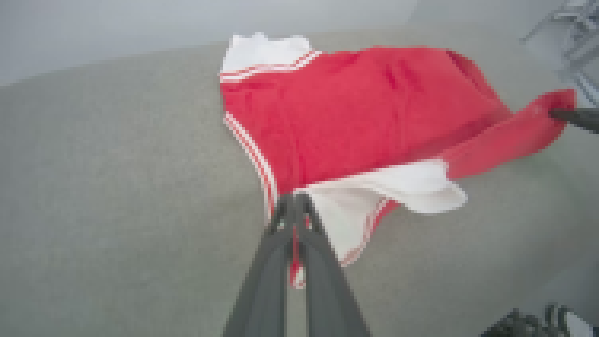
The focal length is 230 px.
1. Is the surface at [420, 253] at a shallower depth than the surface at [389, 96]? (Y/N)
Y
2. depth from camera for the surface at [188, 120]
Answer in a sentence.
The picture puts the surface at [188, 120] at a depth of 30 centimeters.
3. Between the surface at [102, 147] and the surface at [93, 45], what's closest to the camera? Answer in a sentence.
Between the surface at [102, 147] and the surface at [93, 45], the one more in the foreground is the surface at [102, 147].
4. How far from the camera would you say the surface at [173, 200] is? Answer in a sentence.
Looking through the camera, the surface at [173, 200] is about 24 centimeters away.
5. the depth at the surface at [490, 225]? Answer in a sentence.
From where the picture was taken, the surface at [490, 225] is about 27 centimeters away.
